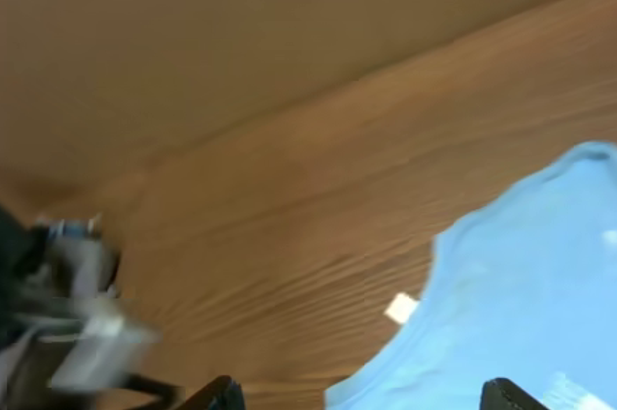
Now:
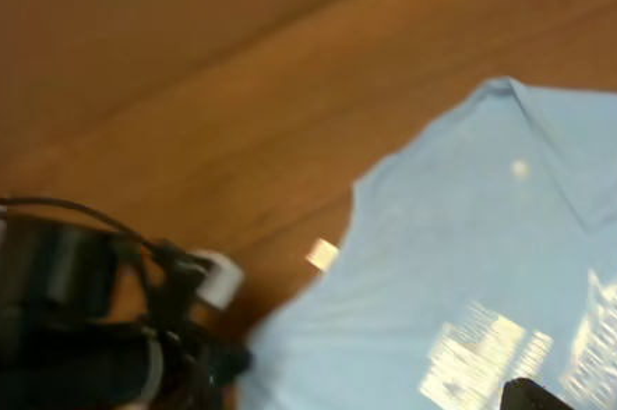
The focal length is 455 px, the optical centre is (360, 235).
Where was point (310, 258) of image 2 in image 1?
[388, 309]
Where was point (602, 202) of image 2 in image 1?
out of view
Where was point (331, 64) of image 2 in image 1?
[417, 114]
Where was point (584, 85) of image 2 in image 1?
out of view
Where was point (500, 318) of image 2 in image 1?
[588, 396]
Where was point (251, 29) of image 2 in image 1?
[340, 75]
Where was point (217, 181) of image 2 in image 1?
[296, 221]
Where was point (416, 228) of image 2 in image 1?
[499, 288]
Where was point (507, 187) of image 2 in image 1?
[600, 255]
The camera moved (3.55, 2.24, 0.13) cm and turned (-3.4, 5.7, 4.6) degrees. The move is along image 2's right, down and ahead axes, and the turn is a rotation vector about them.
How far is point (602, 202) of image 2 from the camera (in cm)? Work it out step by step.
Same point in image 1: out of view, so can't triangulate
Estimated depth ≈ 38.1 cm
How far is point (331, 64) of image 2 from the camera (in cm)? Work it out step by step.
Same point in image 1: (417, 114)
Lens distortion: small
Without the rotation = (417, 114) rotated by (3.4, -5.7, -4.6) degrees = (361, 83)
Shift in x = 361 - 331 = 30 px
Pixels from centre = 361 - 360 = 1 px
Depth = (focal length * move right - pixels from centre * move ahead) / shift = (455 * 3.55 - 1 * 0.13) / 30 = (1615.25 - 0.13) / 30 = 1615.12 / 30 = 53.8 cm
